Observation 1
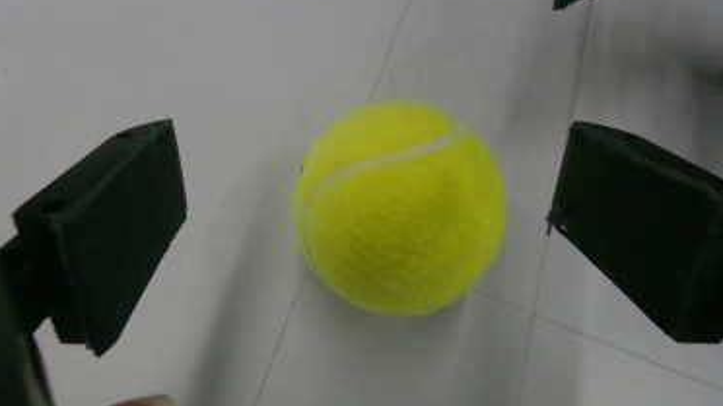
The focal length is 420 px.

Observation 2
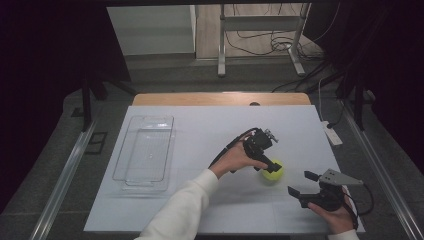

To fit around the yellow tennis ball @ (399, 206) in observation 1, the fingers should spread 6.0 centimetres.
